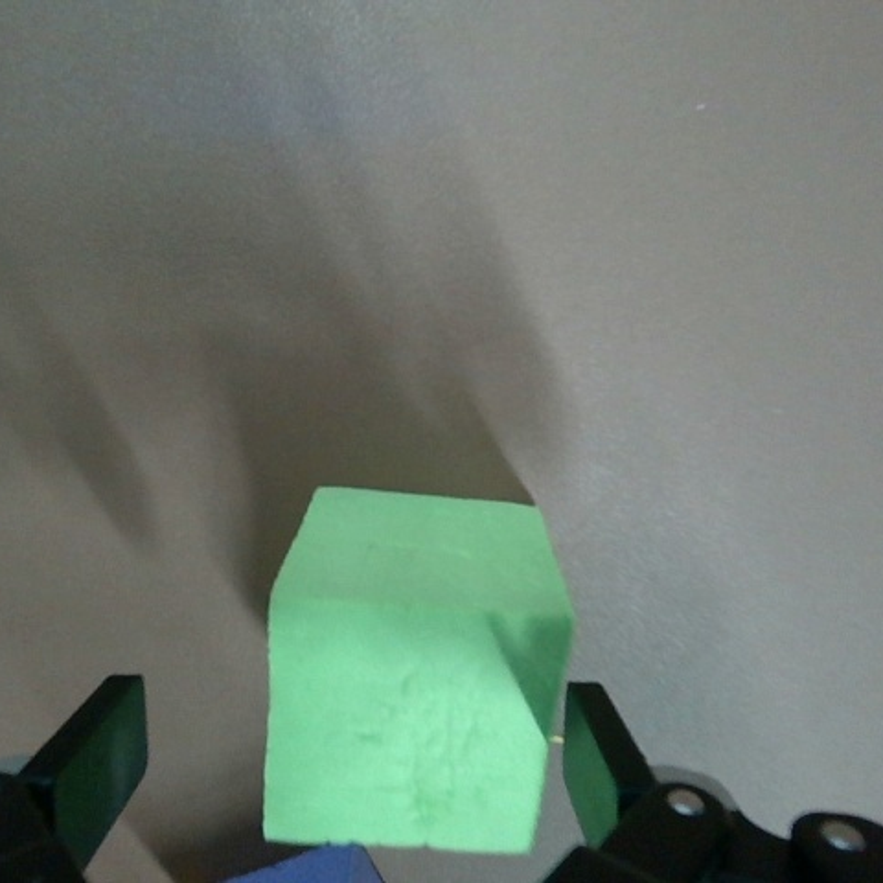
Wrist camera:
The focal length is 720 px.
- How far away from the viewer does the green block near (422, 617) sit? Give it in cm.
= 13.6
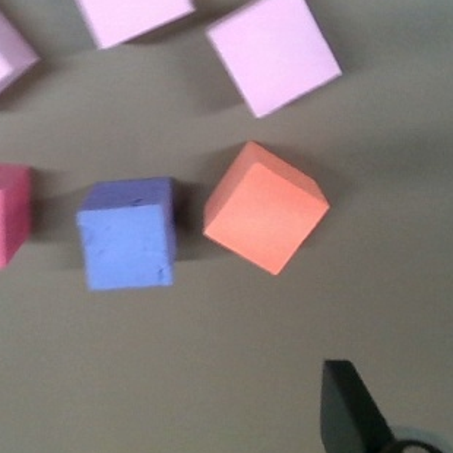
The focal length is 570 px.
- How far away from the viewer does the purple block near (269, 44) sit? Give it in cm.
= 34.6
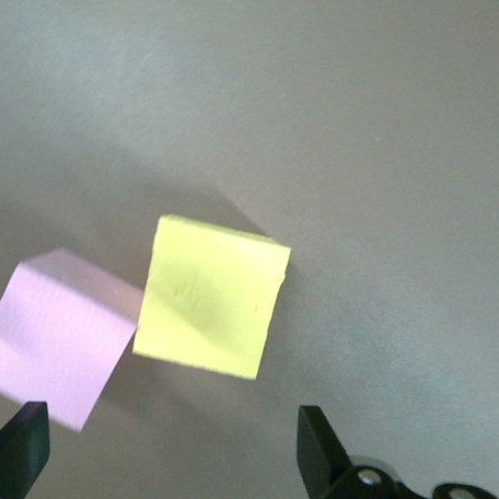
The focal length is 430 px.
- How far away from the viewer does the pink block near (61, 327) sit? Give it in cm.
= 19.2
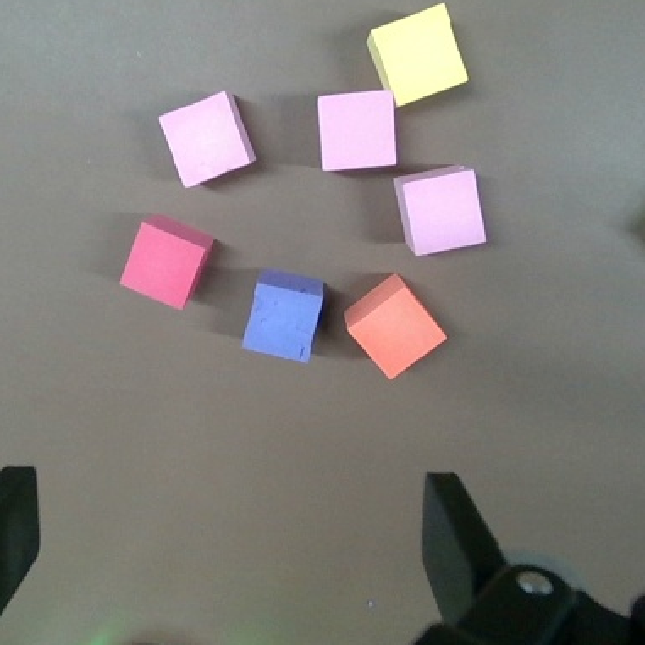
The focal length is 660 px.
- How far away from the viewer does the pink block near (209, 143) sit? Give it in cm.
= 54.3
